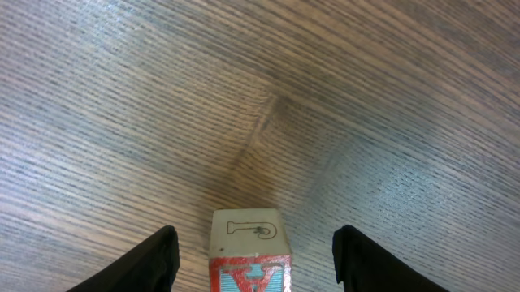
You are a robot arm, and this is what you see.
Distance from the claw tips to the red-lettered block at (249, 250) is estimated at 0.005 meters.
